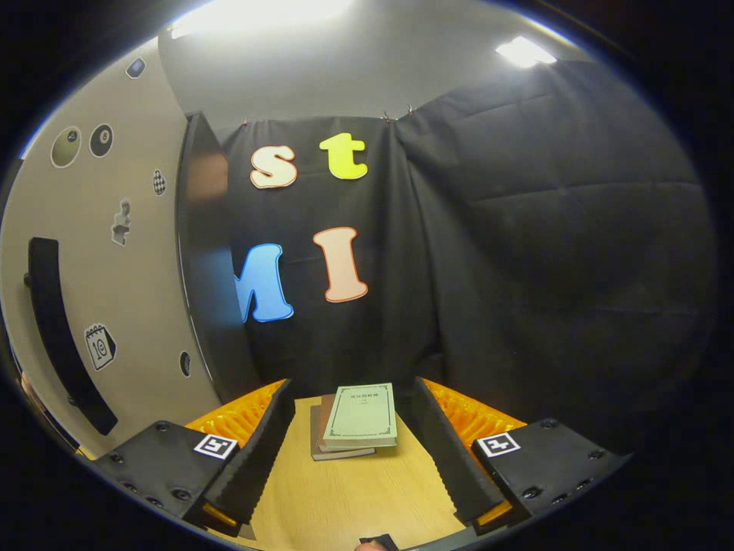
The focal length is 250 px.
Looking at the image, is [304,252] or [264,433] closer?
[264,433]

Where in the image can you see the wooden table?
(351,497)

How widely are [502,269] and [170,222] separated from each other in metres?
0.836

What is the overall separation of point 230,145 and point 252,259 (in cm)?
59.0

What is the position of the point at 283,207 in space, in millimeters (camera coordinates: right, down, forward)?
(-302, -286, 821)

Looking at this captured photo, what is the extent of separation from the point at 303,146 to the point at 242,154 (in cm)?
25.6

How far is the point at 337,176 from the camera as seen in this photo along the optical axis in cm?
86.9

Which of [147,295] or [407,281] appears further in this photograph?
[407,281]

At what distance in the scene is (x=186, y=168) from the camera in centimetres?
30.2

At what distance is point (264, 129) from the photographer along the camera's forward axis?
0.810m

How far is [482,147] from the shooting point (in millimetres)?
648

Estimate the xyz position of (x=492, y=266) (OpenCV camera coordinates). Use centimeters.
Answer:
(40.3, -3.4, 70.6)

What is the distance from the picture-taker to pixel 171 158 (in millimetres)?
262

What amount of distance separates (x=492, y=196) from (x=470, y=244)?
19.8 centimetres

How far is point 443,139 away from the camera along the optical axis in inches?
29.51

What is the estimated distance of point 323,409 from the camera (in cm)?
59.5

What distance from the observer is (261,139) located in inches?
31.70

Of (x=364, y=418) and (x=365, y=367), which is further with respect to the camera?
(x=365, y=367)
